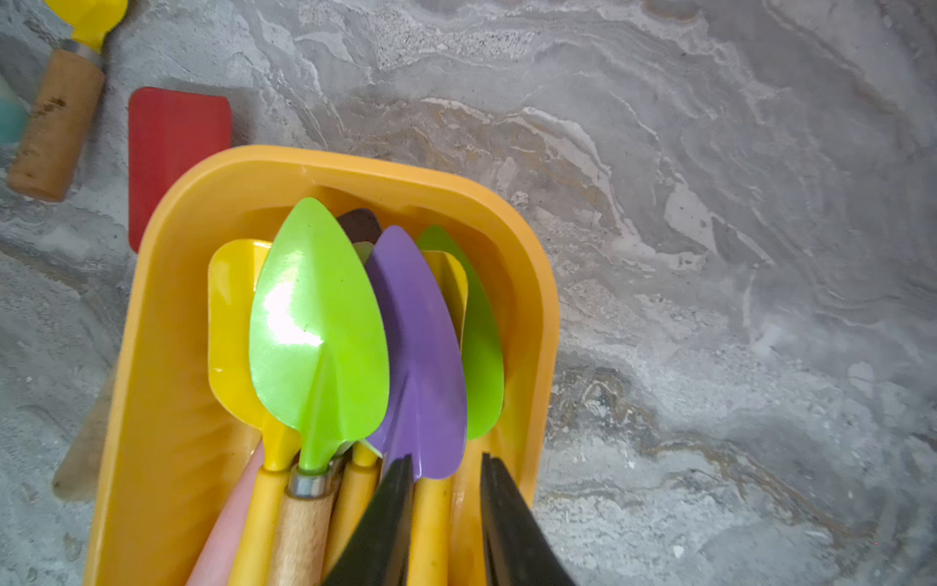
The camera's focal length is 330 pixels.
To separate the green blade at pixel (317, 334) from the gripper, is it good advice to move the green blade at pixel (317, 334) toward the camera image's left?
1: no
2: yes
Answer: 2
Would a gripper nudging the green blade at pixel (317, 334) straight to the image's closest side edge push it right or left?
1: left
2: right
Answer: 1
